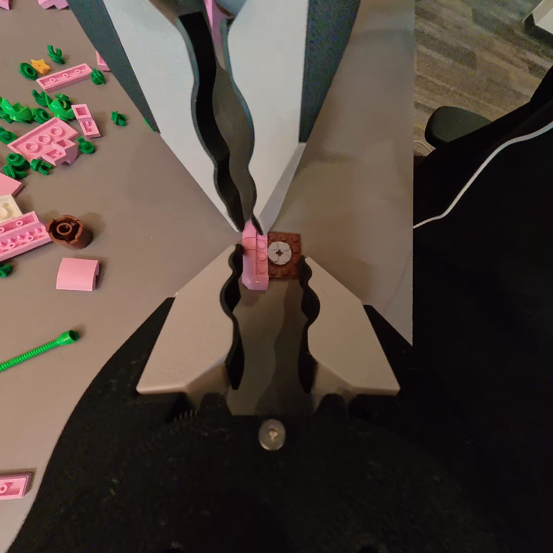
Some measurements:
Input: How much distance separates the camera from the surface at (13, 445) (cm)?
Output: 10.5
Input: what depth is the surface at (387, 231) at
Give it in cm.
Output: 18.5
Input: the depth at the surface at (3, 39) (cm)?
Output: 14.8
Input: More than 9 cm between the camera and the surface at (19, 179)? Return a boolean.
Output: True
